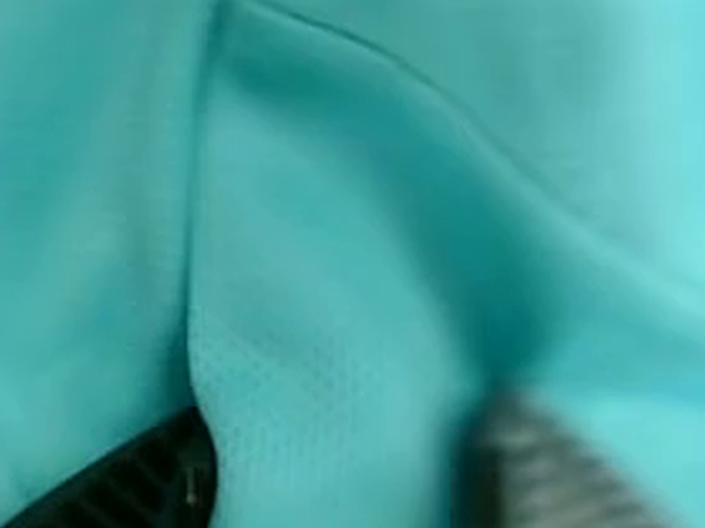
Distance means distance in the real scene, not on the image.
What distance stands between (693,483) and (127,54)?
8.0 cm

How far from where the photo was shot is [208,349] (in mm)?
119

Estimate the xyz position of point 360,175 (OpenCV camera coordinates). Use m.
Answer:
(0.001, -0.009, 0.119)

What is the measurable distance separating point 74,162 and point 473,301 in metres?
0.044

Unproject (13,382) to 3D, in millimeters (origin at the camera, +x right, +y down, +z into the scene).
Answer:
(-36, 13, 120)

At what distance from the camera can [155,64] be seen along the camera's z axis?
114mm

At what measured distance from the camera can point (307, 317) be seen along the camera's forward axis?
0.120 meters

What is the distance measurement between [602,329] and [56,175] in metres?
0.060

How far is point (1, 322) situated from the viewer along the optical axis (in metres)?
0.118

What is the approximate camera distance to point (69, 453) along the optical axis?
123 millimetres

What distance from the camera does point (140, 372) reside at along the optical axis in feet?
0.398

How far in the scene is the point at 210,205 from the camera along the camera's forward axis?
0.118 meters

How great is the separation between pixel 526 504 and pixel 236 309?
0.115 ft

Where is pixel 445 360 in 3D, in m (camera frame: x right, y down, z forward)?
(0.010, 0.010, 0.125)

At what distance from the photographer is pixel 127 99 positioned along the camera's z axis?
0.115 m

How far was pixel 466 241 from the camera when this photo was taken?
12.1 cm

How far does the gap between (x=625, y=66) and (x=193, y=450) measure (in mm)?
58
